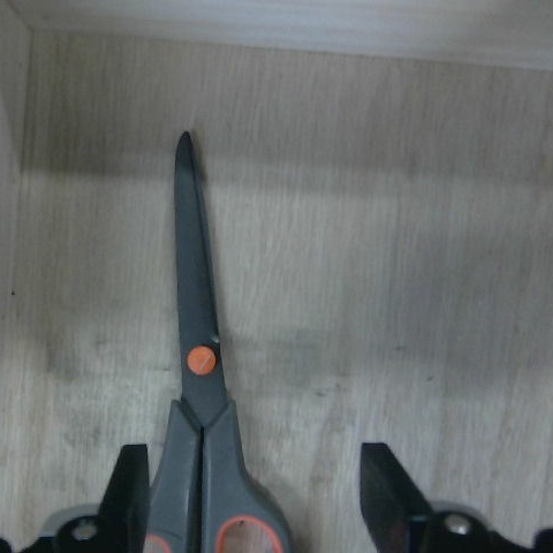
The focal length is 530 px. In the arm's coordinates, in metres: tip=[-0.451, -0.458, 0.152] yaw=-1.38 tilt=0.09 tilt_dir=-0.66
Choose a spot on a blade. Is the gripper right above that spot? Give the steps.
Blade: pixel (204, 392)
Going straight down, the gripper lands at: (241, 438)
Gap right in the image ≈ -0.012 m
Gap up in the image ≈ 0.017 m
Image right, in the arm's axes = (cos(yaw), sin(yaw)) = (cos(-1.38), sin(-1.38)) = (0.190, -0.982)
Image up, in the arm's axes = (-sin(yaw), cos(yaw)) = (0.982, 0.190)
Move = gap right × image right + gap up × image up = -0.012 × (0.190, -0.982) + 0.017 × (0.982, 0.190) = (0.014, 0.015) m
New position = tip + move = (-0.451, -0.458) + (0.014, 0.015) = (-0.437, -0.443) m
Distance to move = √(0.014² + 0.015²) = 0.021 m
Lined up (within 0.02 m)? 0.021 ≥ 0.02, so no
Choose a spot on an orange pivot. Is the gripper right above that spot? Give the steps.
Orange pivot: pixel (202, 357)
Going straight down, the gripper lands at: (241, 438)
Gap right in the image ≈ -0.013 m
Gap up in the image ≈ 0.029 m
Image right, in the arm's axes = (cos(yaw), sin(yaw)) = (cos(-1.38), sin(-1.38)) = (0.190, -0.982)
Image up, in the arm's axes = (-sin(yaw), cos(yaw)) = (0.982, 0.190)
Move = gap right × image right + gap up × image up = -0.013 × (0.190, -0.982) + 0.029 × (0.982, 0.190) = (0.026, 0.018) m
New position = tip + move = (-0.451, -0.458) + (0.026, 0.018) = (-0.425, -0.440) m
Distance to move = √(0.026² + 0.018²) = 0.032 m
Lined up (within 0.02 m)? 0.032 ≥ 0.02, so no
